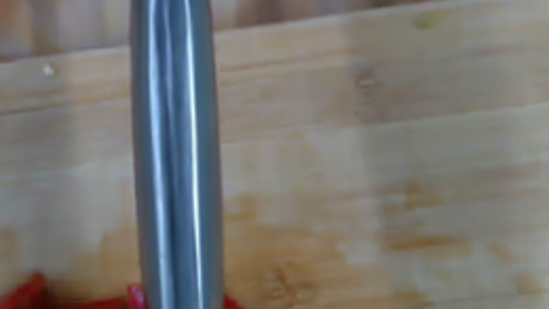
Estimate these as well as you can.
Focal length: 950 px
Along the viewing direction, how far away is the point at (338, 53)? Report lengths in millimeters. 317 mm
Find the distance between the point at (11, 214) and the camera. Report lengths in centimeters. 31 cm
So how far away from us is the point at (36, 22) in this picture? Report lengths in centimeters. 34 cm
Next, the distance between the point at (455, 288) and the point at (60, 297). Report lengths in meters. 0.13 m
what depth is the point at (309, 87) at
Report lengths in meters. 0.32 m
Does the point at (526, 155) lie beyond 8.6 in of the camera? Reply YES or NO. YES
